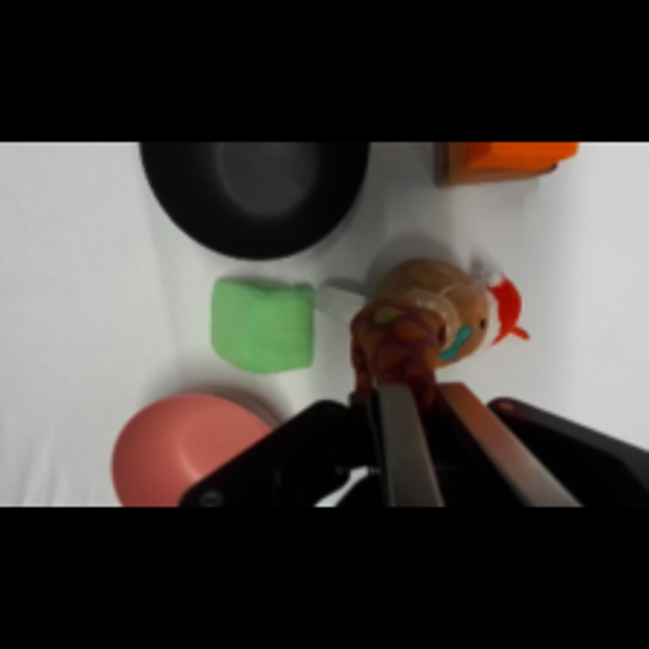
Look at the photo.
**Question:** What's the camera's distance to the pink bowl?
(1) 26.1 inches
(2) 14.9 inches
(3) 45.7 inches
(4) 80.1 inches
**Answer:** (2)

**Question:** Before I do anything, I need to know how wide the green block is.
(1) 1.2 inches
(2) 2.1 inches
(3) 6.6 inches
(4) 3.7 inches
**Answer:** (4)

